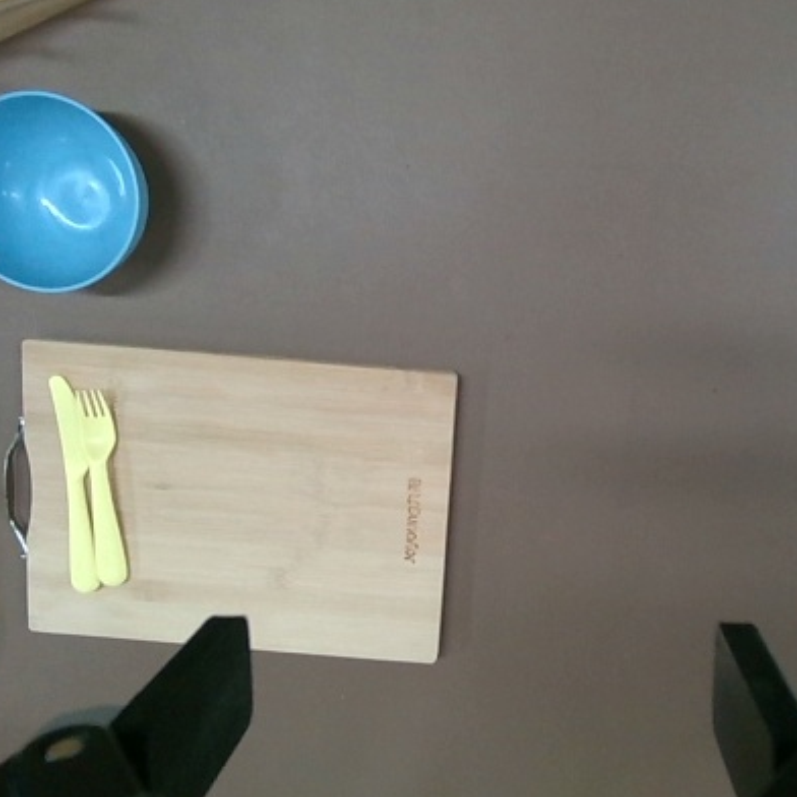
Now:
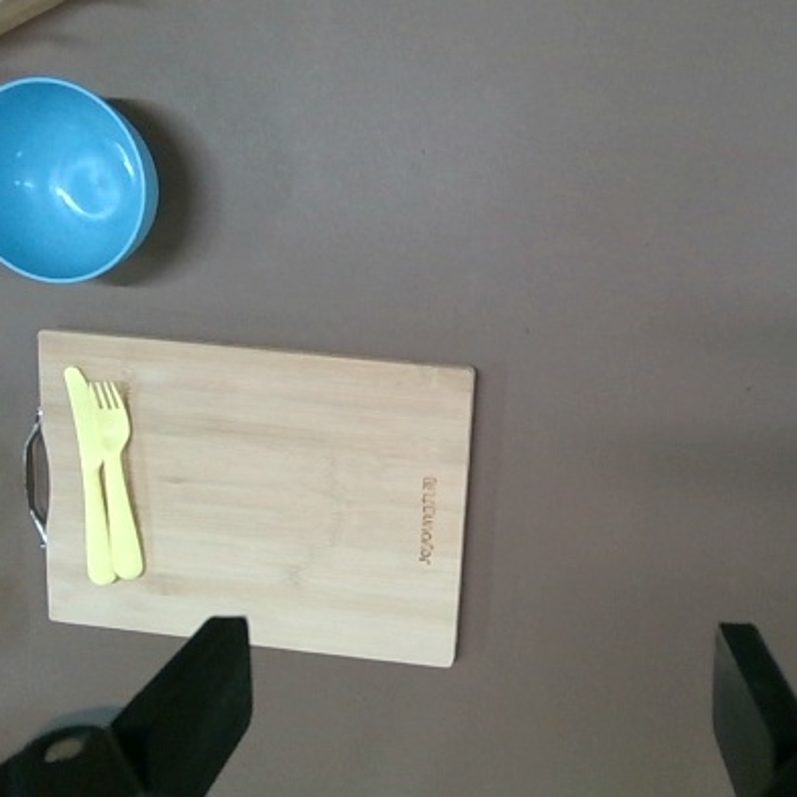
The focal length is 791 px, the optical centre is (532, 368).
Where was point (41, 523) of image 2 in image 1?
[22, 533]
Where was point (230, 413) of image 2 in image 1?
[217, 420]
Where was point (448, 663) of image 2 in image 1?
[432, 660]
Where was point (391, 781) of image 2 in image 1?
[375, 779]
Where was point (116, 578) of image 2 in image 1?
[100, 585]
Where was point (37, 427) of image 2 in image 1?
[19, 436]
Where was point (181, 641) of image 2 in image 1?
[174, 644]
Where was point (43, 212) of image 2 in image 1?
[30, 222]
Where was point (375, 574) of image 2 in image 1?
[360, 574]
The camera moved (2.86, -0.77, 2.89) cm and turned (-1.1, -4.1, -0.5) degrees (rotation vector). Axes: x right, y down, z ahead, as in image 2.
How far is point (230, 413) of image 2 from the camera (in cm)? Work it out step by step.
Same point in image 1: (217, 420)
Lens distortion: small
Without the rotation = (217, 420) rotated by (1.1, 4.1, 0.5) degrees = (281, 401)
Disparity in x = 281 - 230 = 51 px
Pixels from centre = 281 - 532 = -251 px
Depth = (focal length × move right - pixels from centre × move ahead) / disparity = (791 × 2.86 - (-251) × 2.89) / 51 = (2262.26 - (-725.39)) / 51 = 2987.65 / 51 = 58.6 cm
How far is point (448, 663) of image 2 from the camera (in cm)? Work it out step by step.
Same point in image 1: (432, 660)
Lens distortion: small
Without the rotation = (432, 660) rotated by (1.1, 4.1, 0.5) degrees = (487, 640)
Disparity in x = 487 - 448 = 39 px
Pixels from centre = 487 - 532 = -45 px
Depth = (focal length × move right - pixels from centre × move ahead) / disparity = (791 × 2.86 - (-45) × 2.89) / 39 = (2262.26 - (-130.05)) / 39 = 2392.31 / 39 = 61.3 cm
